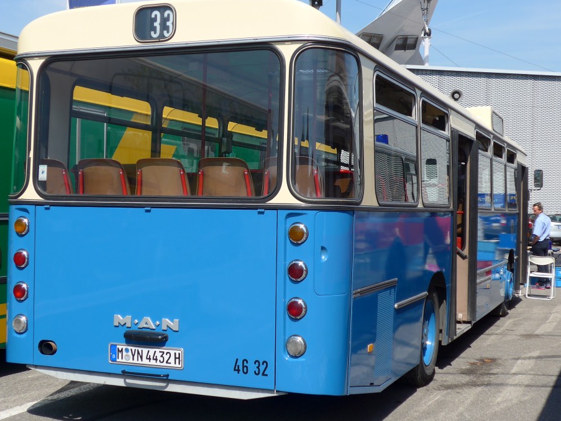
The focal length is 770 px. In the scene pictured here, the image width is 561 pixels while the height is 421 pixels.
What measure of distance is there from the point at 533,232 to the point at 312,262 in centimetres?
1321

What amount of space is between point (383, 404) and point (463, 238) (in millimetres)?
3009

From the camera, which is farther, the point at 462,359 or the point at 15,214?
the point at 462,359

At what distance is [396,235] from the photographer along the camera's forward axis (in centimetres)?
578

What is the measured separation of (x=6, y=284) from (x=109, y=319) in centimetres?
197

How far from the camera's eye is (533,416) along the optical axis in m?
6.15

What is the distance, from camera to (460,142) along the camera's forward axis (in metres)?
8.49

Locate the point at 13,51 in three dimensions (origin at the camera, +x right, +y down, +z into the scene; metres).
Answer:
(-2.53, -1.51, 7.27)

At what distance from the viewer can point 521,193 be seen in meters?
13.3

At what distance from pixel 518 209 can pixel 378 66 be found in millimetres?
7864

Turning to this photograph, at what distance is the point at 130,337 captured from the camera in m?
5.10

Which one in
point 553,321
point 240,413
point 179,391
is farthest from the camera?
point 553,321

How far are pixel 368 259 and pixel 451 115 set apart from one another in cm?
312

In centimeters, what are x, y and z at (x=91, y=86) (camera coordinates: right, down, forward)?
(-134, -88, 546)

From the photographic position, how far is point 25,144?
547 cm

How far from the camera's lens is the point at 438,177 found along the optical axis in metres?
7.11

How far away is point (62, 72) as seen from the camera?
5.43 metres

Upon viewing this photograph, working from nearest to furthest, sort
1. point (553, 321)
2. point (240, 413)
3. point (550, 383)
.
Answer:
point (240, 413), point (550, 383), point (553, 321)

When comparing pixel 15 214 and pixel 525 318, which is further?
pixel 525 318

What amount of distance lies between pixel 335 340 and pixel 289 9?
205 cm

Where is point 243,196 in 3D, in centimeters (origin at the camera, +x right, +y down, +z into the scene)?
(-23, -9, 493)

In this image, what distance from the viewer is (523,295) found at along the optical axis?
51.4ft

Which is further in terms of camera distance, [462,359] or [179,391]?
[462,359]
